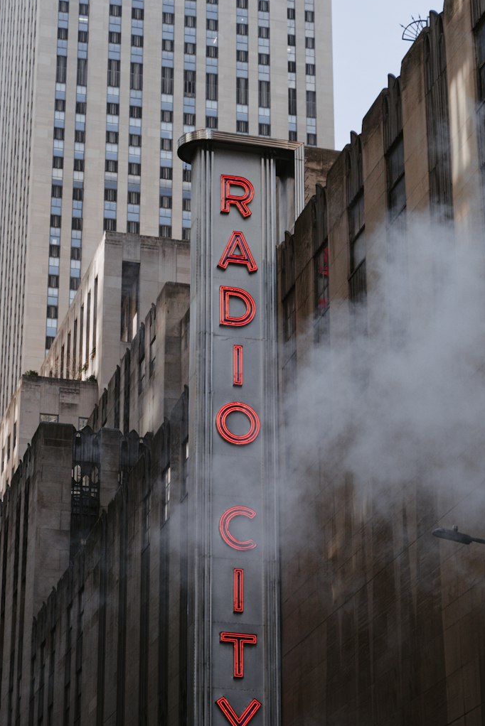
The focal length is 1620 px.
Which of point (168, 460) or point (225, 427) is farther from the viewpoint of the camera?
point (168, 460)

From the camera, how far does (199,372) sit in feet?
153

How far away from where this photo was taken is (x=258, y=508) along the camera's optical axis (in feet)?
148

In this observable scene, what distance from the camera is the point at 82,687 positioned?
215 feet

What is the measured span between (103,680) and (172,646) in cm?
1141

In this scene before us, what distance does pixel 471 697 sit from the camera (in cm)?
3148

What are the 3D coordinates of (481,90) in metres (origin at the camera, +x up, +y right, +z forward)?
(5.86, 5.14, 35.08)

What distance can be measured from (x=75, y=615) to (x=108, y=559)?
6.04 meters

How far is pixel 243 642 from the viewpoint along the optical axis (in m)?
43.7

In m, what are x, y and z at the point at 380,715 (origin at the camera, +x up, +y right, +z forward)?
(-7.83, 3.07, 35.81)

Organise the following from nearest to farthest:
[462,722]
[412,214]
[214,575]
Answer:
[462,722] → [412,214] → [214,575]

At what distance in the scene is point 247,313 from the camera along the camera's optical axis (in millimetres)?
47498

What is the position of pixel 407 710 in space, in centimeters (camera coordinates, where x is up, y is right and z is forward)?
(-740, 352, 3439)

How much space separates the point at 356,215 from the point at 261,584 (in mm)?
10430

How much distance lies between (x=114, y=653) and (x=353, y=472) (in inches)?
941

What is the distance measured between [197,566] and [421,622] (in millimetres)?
11787

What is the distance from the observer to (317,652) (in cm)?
4054

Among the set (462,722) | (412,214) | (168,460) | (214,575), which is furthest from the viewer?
(168,460)

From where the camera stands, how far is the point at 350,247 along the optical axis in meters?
42.1

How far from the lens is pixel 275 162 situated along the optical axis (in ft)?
165

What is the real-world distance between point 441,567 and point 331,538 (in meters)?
7.30

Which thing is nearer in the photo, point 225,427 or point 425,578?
point 425,578

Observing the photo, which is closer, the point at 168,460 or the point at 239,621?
the point at 239,621
